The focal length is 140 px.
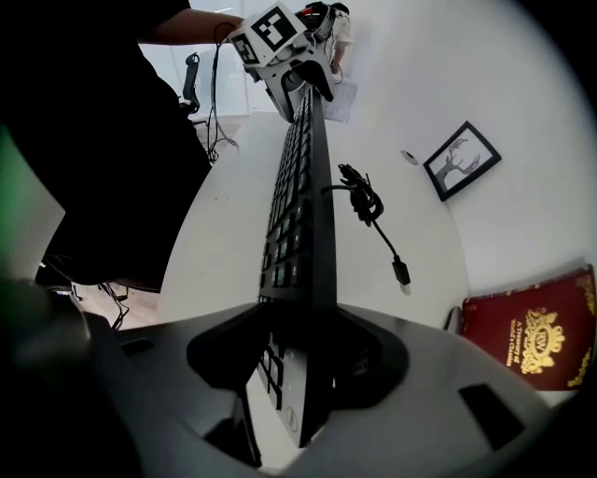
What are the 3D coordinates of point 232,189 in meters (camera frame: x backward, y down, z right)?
(-0.214, -0.078, -0.109)

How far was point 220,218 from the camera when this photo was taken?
0.191m

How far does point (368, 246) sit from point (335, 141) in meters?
0.274

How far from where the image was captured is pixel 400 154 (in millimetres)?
337

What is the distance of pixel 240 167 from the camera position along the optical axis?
0.774 feet

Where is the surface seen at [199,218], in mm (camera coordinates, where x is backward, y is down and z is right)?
(-187, -28, -151)

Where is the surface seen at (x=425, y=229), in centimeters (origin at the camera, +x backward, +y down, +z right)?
(-23.2, -1.6, 26.0)

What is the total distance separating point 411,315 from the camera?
0.164m

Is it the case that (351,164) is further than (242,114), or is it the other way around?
(242,114)

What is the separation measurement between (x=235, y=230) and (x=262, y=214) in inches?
1.78

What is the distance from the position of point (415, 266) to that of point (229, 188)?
0.341 meters

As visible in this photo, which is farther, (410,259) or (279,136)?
(279,136)

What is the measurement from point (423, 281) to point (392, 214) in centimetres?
13.2

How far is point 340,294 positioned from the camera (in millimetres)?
168

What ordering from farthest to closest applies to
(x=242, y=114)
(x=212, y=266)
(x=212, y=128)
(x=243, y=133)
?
(x=242, y=114) → (x=212, y=128) → (x=243, y=133) → (x=212, y=266)

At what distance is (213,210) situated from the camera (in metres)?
0.196

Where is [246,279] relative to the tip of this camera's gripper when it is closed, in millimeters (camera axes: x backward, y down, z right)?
(-58, -1, -57)

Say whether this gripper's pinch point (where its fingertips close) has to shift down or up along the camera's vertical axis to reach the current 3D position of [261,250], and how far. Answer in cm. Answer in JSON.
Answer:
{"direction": "up", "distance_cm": 3.5}

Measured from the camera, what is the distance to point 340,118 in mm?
1253

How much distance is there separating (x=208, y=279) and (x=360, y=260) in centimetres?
20.6

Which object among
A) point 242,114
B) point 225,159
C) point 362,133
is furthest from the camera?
point 242,114

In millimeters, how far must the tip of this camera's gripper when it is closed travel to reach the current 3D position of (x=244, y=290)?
79

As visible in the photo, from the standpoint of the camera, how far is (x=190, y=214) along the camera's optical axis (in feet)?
0.617

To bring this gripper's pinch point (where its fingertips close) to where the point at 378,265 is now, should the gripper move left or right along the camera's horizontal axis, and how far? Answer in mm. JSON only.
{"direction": "right", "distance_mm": 123}

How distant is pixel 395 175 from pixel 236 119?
2.424m

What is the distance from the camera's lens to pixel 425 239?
222 millimetres

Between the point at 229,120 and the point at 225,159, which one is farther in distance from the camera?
the point at 229,120
